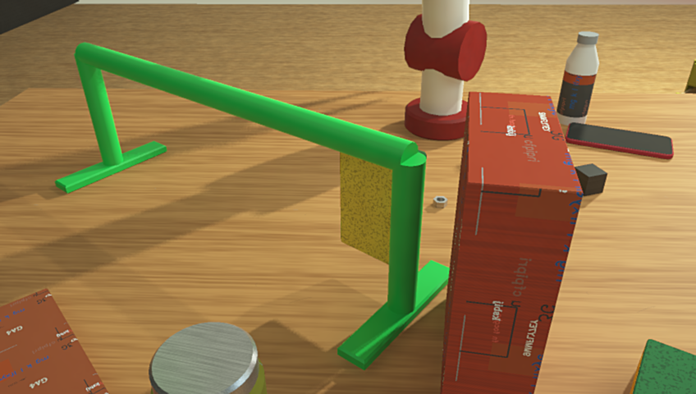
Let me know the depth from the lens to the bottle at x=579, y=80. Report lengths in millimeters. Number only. 878
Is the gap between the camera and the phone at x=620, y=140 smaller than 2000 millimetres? Yes.
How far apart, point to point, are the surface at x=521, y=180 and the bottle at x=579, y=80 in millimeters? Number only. 647
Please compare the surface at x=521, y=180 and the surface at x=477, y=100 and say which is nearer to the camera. surface at x=521, y=180
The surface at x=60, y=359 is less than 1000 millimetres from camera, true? Yes.
